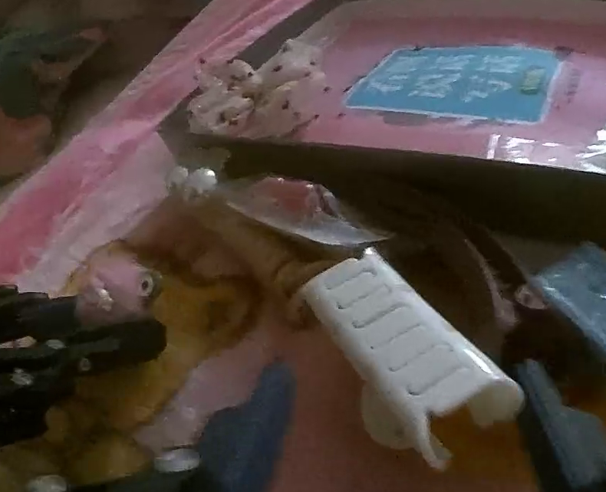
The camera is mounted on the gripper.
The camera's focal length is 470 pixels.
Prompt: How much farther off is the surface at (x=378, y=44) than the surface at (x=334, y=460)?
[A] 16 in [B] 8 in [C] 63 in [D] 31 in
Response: B

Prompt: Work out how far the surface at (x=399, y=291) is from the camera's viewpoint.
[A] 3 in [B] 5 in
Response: B

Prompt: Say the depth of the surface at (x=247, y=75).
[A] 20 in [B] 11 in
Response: B

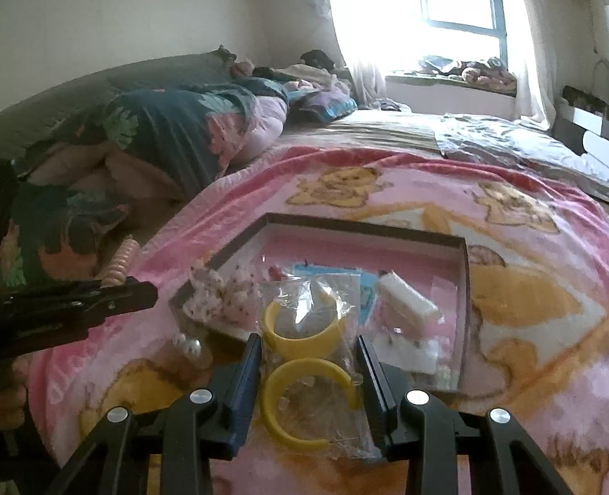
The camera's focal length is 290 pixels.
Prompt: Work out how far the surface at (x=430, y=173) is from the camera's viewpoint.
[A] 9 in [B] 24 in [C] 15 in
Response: B

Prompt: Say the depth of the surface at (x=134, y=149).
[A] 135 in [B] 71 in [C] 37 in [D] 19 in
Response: D

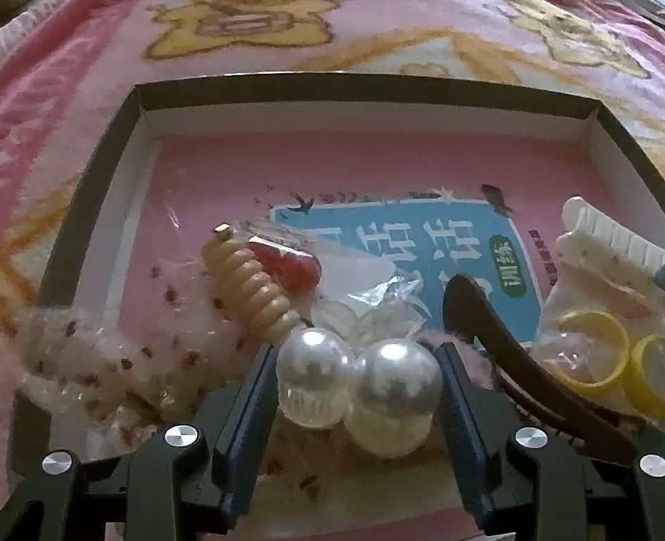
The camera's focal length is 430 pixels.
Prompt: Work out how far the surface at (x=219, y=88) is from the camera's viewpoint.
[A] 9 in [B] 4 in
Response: A

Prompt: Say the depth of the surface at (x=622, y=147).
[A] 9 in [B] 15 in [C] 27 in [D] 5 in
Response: A

